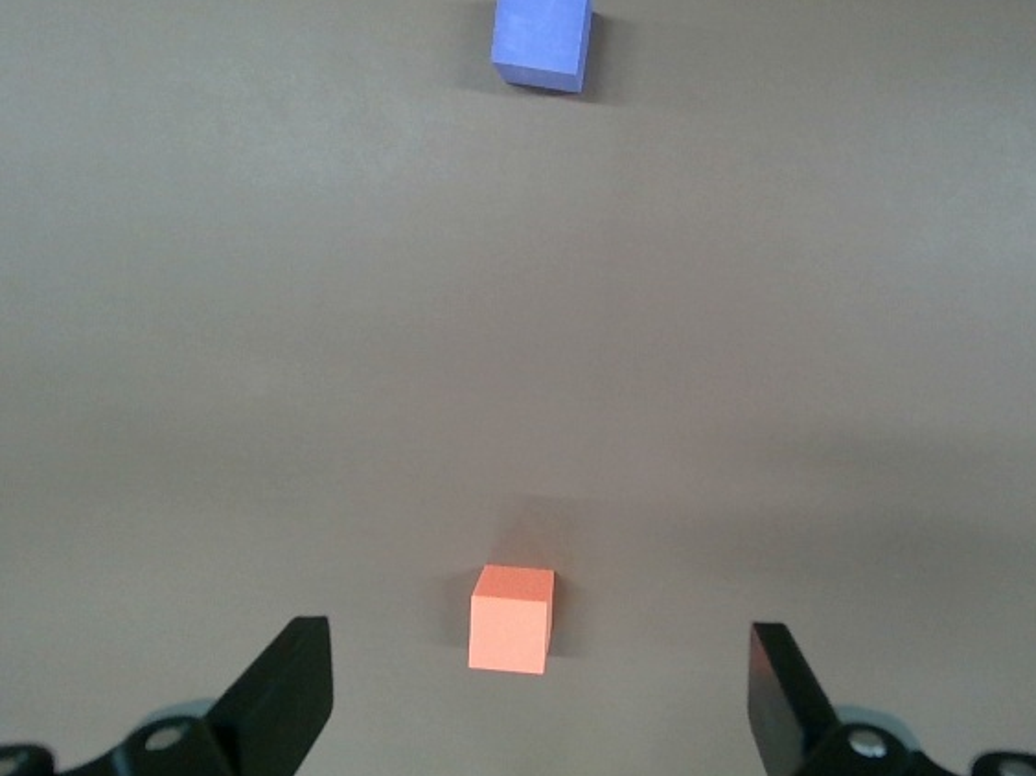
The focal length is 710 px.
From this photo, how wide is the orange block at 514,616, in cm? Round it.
about 7 cm
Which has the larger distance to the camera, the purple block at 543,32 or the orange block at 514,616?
the orange block
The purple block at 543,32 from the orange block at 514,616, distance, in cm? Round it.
about 43 cm
